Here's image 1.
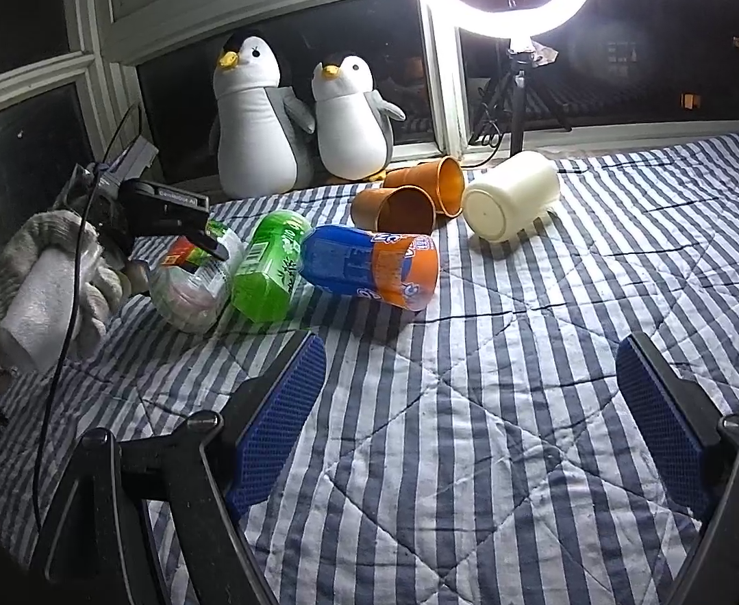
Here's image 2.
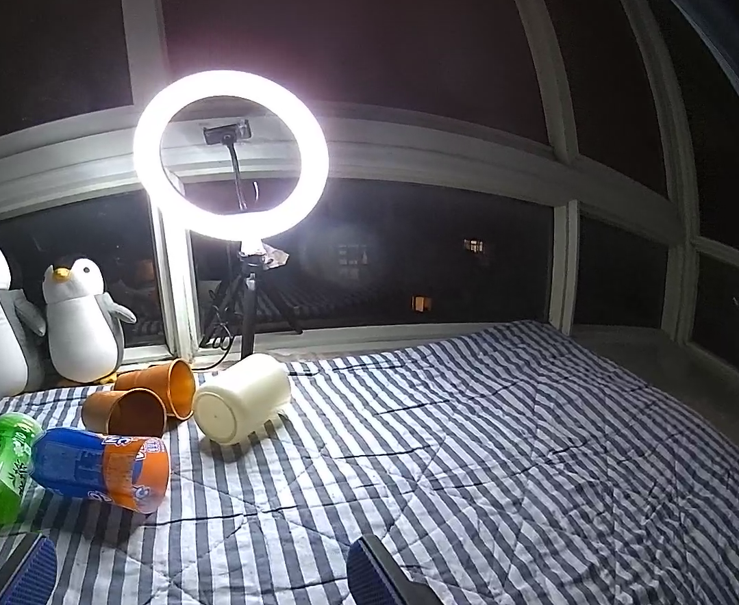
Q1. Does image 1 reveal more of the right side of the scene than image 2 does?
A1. no

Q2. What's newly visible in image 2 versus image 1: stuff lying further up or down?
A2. up

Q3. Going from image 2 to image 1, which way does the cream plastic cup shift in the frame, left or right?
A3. right

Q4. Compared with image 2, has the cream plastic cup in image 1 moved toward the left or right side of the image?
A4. right

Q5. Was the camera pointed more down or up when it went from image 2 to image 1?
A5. down

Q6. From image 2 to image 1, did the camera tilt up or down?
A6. down

